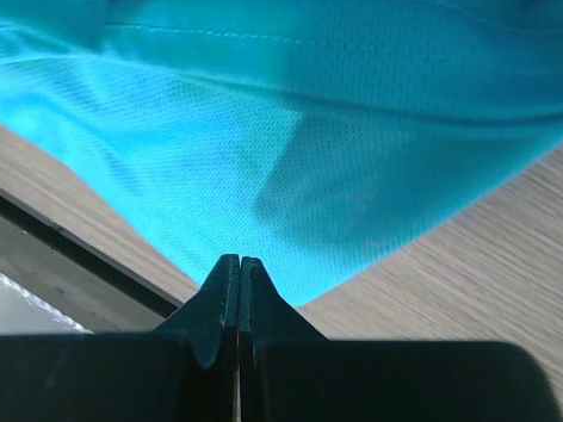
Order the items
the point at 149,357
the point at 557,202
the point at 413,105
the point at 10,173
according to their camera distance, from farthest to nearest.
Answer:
the point at 10,173, the point at 557,202, the point at 413,105, the point at 149,357

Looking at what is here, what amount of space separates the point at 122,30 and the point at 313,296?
113 mm

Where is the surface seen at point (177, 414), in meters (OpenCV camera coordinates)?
(-0.009, 0.017, 0.039)

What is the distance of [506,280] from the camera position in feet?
0.527

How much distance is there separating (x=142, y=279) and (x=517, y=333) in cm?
20.7

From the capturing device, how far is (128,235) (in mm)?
248

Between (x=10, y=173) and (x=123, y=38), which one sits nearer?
(x=123, y=38)

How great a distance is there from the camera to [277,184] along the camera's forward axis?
14.9cm

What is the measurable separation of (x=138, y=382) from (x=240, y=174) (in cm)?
12.2

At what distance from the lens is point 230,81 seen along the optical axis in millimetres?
99

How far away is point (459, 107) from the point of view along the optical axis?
7.5cm

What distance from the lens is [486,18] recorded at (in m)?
0.077

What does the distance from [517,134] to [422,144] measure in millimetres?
44

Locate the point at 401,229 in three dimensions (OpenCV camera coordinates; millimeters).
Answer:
(35, 5, 140)

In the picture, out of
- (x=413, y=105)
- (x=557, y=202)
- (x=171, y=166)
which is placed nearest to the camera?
(x=413, y=105)

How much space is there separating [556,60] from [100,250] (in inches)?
10.11

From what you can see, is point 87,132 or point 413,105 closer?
point 413,105

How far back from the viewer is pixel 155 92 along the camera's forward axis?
5.53 inches

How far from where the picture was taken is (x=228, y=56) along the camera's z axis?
96 mm

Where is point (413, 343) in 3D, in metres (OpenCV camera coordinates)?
(0.010, 0.010, 0.036)

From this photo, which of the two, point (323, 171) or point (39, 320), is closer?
point (323, 171)

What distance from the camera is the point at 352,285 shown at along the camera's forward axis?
0.197m

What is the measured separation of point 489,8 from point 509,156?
0.045 m
